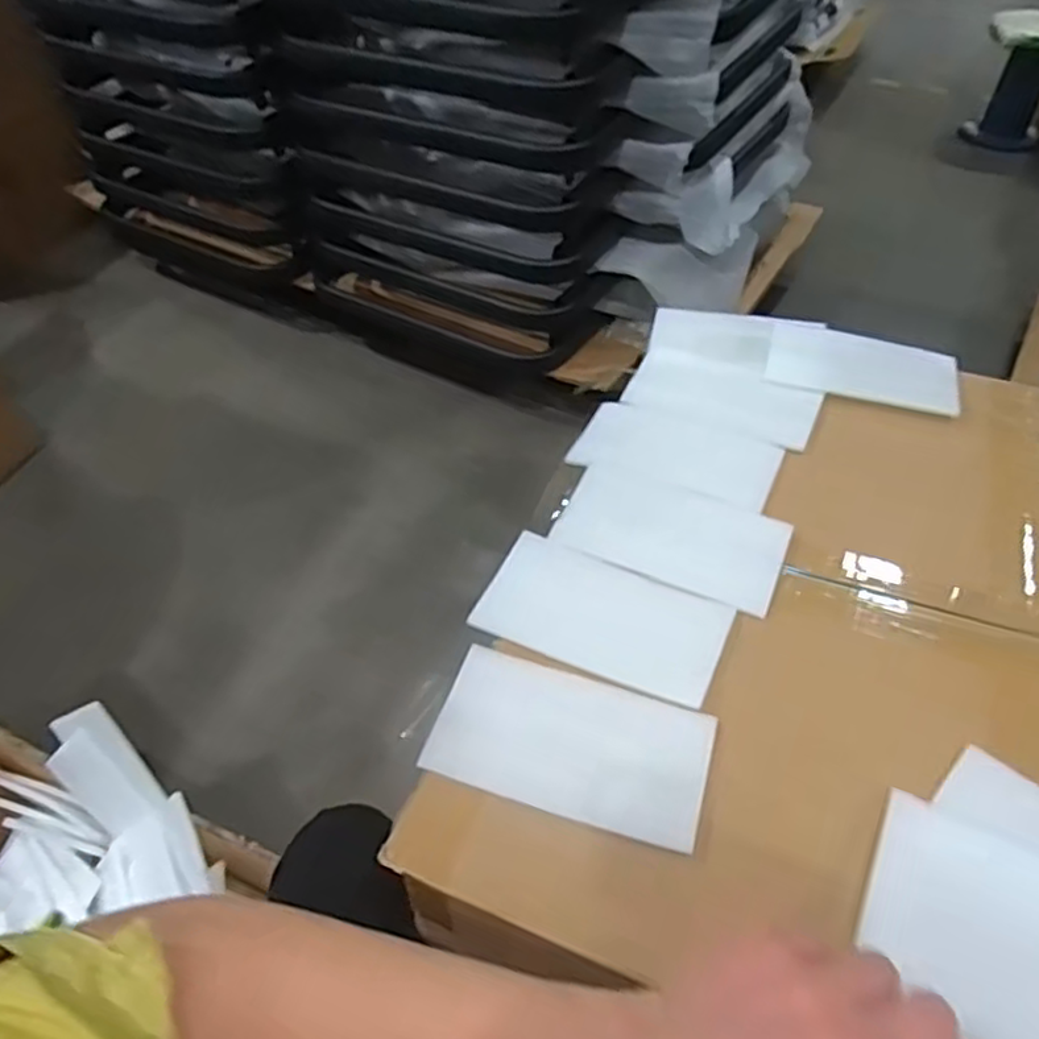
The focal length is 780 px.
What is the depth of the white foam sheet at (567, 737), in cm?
41.1
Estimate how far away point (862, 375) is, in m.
0.63
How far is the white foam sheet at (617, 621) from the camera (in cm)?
47.2
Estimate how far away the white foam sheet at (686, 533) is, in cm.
51.9
